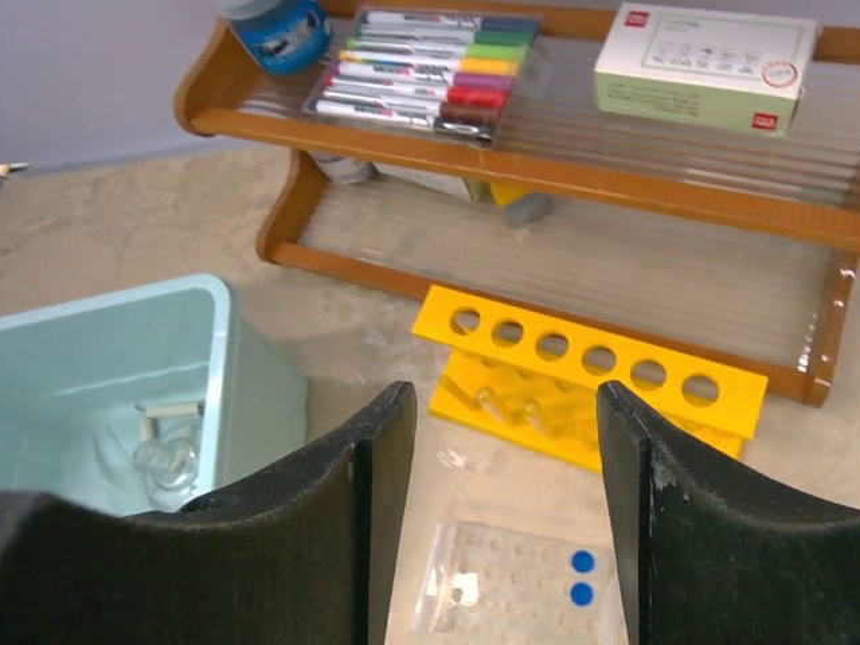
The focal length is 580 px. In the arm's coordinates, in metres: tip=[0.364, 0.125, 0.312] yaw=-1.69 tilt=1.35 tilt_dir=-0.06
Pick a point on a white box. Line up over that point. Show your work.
White box: pixel (704, 67)
Spot straight below the gripper: (606, 528)
Error right in the image ~ 0.085 m
Error up in the image ~ 0.213 m
Image right, in the arm's axes = (cos(yaw), sin(yaw)) = (cos(-1.69), sin(-1.69)) = (-0.119, -0.993)
Image up, in the arm's axes = (-sin(yaw), cos(yaw)) = (0.993, -0.119)
Move = error right * image right + error up * image up = 0.085 * (-0.119, -0.993) + 0.213 * (0.993, -0.119) = (0.201, -0.110) m
New position = tip + move = (0.364, 0.125) + (0.201, -0.110) = (0.565, 0.015) m
Length of the move = sqrt(0.201**2 + (-0.110)**2) = 0.229 m
Lined up already (within 0.02 m)? 0.229 >= 0.02, so no
